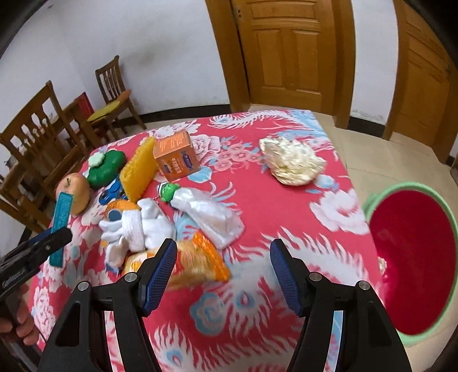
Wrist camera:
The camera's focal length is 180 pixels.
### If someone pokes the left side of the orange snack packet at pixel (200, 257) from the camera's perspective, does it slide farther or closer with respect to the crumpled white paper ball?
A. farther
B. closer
B

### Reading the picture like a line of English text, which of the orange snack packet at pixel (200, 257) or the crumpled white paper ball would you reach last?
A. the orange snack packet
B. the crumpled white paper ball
B

